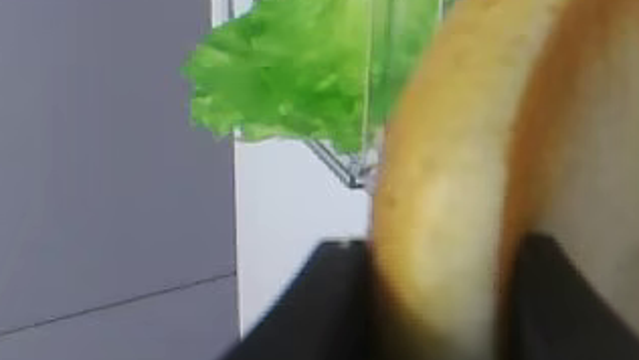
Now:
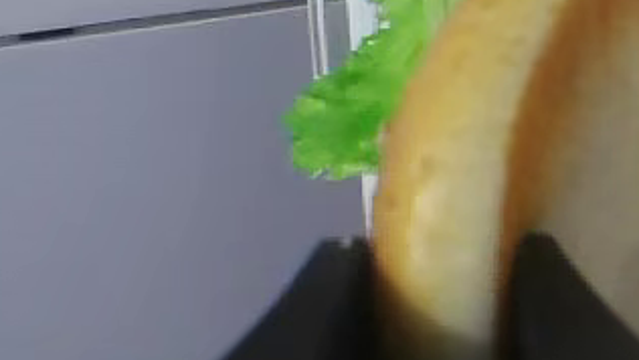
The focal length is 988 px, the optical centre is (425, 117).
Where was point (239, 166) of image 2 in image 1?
[87, 99]
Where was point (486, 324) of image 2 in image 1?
moved
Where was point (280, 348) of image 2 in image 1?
on the gripper
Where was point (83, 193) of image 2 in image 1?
out of view
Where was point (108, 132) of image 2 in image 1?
out of view
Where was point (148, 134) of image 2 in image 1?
out of view
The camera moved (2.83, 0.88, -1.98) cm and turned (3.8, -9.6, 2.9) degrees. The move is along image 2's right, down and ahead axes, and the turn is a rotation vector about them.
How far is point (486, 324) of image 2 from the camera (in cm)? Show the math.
In image 1: it moved, so can't triangulate
Depth by eye ≈ 10.6 cm
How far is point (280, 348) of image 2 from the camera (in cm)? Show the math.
In image 1: it moves with the camera, so can't triangulate
Depth by eye ≈ 8.9 cm
